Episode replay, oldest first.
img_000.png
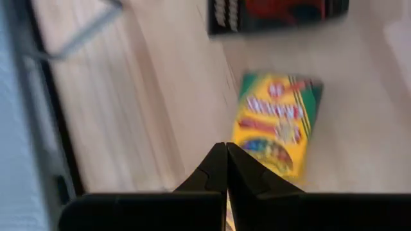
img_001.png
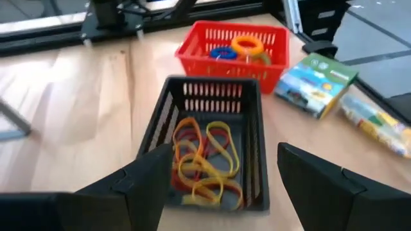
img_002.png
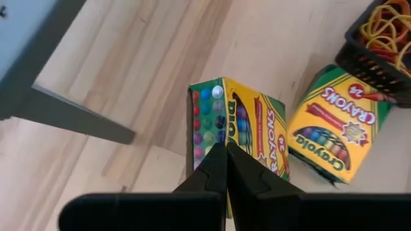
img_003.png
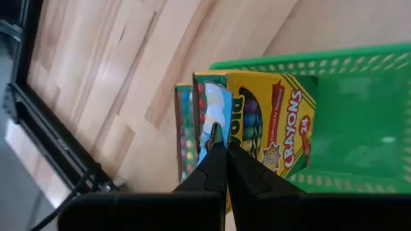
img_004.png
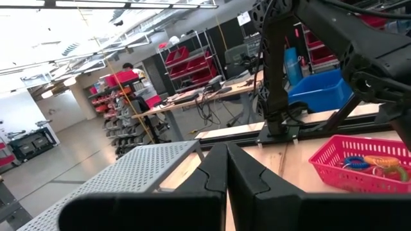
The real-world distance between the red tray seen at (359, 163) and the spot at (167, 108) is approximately 2.115 metres.
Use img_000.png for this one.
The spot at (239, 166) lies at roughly 0.077 metres from the camera.
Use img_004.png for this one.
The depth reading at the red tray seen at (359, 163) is 0.391 metres.
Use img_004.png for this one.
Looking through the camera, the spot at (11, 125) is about 4.523 metres away.
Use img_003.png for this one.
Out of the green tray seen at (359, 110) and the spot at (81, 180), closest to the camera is the green tray seen at (359, 110).
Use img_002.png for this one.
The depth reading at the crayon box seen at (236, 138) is 0.115 metres.
